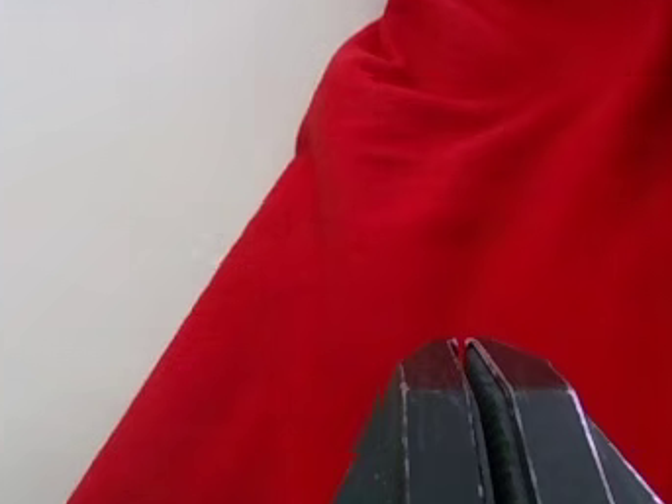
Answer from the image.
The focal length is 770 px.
**How far is pixel x=439, y=285 from where the picture was taken?
[A] 0.058 m [B] 0.124 m**
[B] 0.124 m

**In terms of distance from the camera, does pixel x=437, y=130 exceed pixel x=220, y=379?
[A] No [B] Yes**
[B] Yes

**Please determine how far apart pixel x=220, y=379 and pixel x=602, y=238 are.
[A] 0.030 m [B] 0.014 m [C] 0.066 m**
[C] 0.066 m

**Can you tell how far pixel x=479, y=193 is from the camera?
[A] 0.136 m [B] 0.085 m**
[A] 0.136 m

